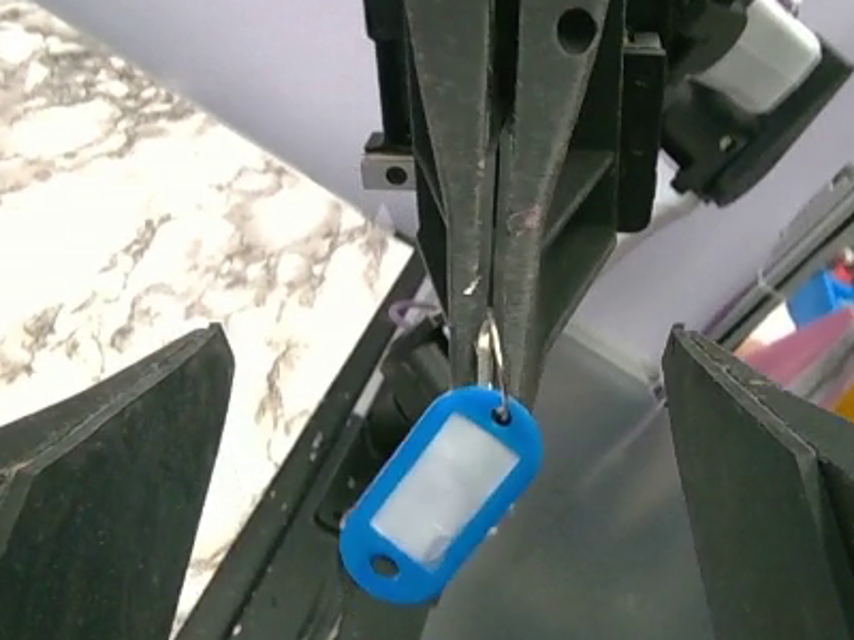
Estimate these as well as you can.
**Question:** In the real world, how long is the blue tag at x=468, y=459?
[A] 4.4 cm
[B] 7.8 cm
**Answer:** A

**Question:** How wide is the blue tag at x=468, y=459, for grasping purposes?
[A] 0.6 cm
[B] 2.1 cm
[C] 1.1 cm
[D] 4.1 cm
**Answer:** B

